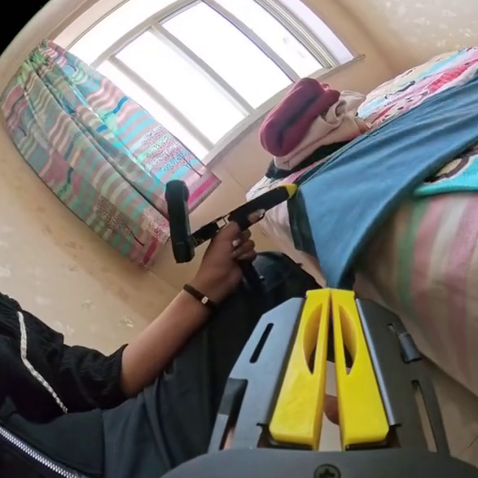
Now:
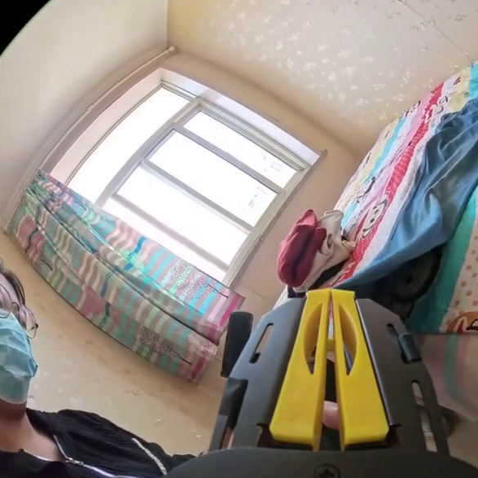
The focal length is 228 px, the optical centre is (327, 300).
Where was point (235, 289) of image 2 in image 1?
[212, 169]
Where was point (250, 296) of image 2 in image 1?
[226, 180]
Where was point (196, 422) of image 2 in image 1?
[133, 310]
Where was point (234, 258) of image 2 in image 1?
[223, 138]
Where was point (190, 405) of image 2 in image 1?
[133, 291]
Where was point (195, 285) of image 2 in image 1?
[167, 155]
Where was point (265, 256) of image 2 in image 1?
[257, 140]
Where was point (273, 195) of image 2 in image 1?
[288, 82]
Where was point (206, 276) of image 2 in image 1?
[183, 148]
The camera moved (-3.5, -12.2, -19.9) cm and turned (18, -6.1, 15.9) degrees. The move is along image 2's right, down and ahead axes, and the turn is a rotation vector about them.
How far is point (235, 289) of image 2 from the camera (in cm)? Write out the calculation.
Same point in image 1: (212, 169)
Lens distortion: too large to triangulate
Estimated depth ≈ 173.7 cm
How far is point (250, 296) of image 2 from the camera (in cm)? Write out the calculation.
Same point in image 1: (226, 180)
Lens distortion: too large to triangulate
Estimated depth ≈ 177.7 cm
